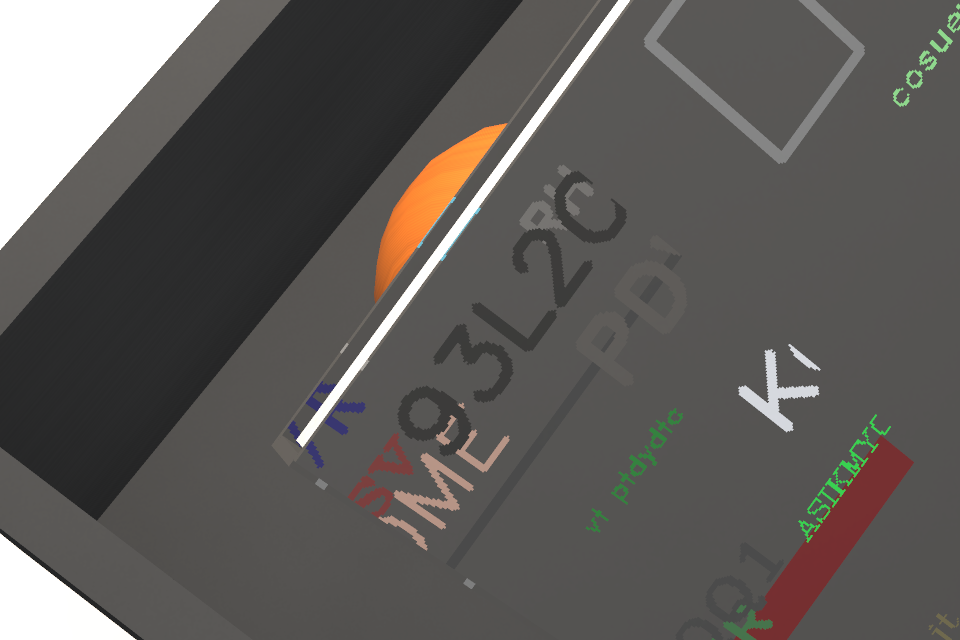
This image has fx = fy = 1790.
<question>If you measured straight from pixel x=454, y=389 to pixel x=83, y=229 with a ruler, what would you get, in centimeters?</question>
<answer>12.3 cm.</answer>
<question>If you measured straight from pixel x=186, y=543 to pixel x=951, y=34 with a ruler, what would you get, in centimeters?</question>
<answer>24.6 cm.</answer>
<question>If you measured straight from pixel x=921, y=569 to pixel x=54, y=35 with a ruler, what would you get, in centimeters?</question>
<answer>30.0 cm.</answer>
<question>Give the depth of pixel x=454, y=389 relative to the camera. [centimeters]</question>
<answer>23.2 cm.</answer>
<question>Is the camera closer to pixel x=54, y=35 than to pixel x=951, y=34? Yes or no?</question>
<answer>No.</answer>
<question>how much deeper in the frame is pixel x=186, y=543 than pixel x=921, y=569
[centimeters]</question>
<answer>16.8 cm.</answer>
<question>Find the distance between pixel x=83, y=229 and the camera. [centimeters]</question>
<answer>33.0 cm.</answer>
